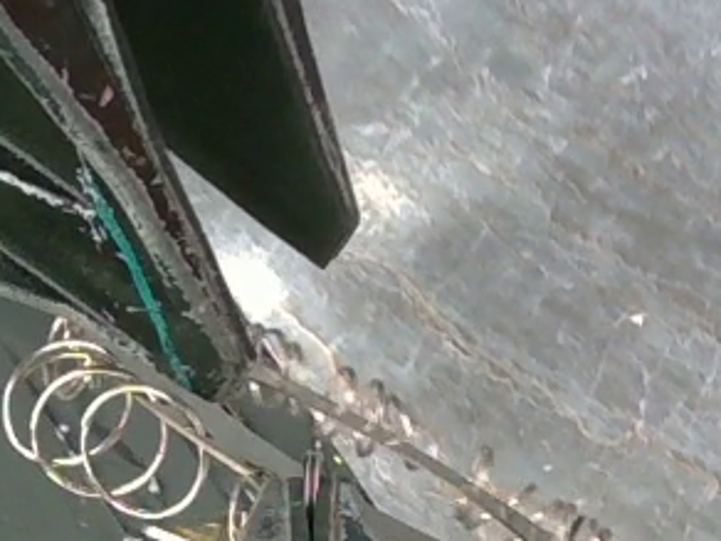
Q: I'm checking: the point at [176, 285] further than 100 millimeters from the camera?
A: yes
Q: Work out how far the point at [8, 164] is from the camera's viewpoint. Report lengths in millimeters.
A: It's about 153 millimeters away.
Q: does the camera sit more than 60 millimeters from the point at [38, 87]
A: yes
Q: Guess how far the point at [537, 371] is from the lens. Report lengths in millimeters.
A: Its depth is about 413 millimeters.
Q: What is the Euclidean distance between the point at [38, 87] and the point at [537, 371]? Report lengths in millimeters.
A: Close to 306 millimeters.
Q: What is the distance between the camera and the point at [1, 169]? Report lengths in millimeters.
A: Estimated at 155 millimeters.
